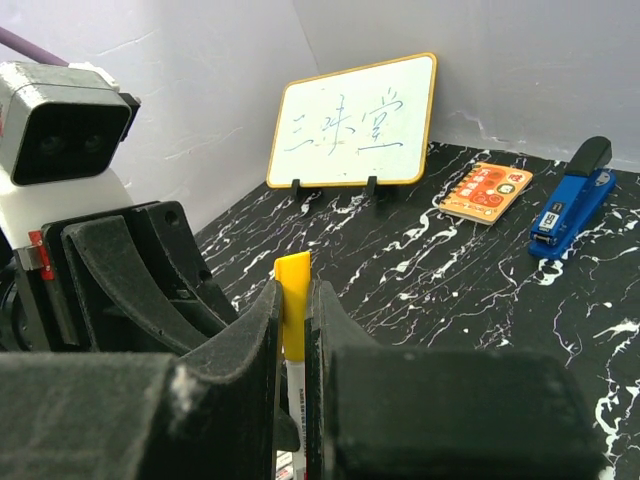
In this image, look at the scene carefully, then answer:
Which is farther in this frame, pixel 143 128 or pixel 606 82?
pixel 143 128

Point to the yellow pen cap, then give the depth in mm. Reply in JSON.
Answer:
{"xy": [292, 300], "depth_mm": 145}

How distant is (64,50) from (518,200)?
0.682m

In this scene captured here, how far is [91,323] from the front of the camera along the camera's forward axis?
0.507 feet

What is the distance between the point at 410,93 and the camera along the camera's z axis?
60.1 cm

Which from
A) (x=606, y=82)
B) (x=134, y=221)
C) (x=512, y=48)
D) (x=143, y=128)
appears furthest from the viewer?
(x=143, y=128)

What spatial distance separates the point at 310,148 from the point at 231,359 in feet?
2.102

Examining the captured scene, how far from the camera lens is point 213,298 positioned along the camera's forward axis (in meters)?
0.183

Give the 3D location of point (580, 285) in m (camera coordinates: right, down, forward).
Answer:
(0.252, 0.040, 0.377)

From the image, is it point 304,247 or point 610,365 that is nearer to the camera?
point 610,365

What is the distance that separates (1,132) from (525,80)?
0.562 m

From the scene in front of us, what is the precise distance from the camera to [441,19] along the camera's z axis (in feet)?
1.817

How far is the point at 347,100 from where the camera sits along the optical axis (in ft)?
2.184

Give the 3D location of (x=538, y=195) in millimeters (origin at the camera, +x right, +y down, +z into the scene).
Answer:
(272, -60, 488)

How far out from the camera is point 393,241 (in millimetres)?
526

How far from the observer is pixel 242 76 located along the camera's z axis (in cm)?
74.7

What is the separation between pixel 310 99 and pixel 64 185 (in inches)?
23.57

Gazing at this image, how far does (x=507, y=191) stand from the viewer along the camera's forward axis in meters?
0.499
